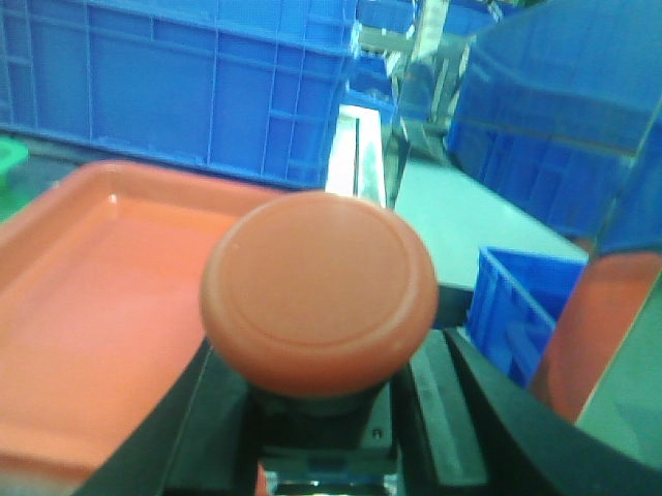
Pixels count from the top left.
**Question:** what depth is point <584, 473> at
Give it in cm. Round it. Spell it out.
**Answer:** seven centimetres

**Question:** Next: point <152, 278> or point <179, 372>, which is closer to the camera?
**Answer:** point <179, 372>

**Question:** For this image, is the camera closer to point <72, 443> or not, when compared with point <425, 405>?
**Answer:** no

**Question:** Estimate the real-world distance between point <584, 473> and point <72, 443>. Give it in cm. Round it. Spell it out.
**Answer:** twenty-four centimetres

**Question:** Tell me the distance from the viewpoint to point <107, 168>. Give it in cm. Round it. Spell it out.
**Answer:** fifty centimetres

**Question:** What's the straight distance from point <425, 405> over to point <179, 372>? Give it in cm. Round it. Spell it out.
**Answer:** twenty-seven centimetres

**Question:** From the camera, how far is point <523, 285>? Give it in cm. Round it. Spell it out.
**Answer:** ninety-seven centimetres

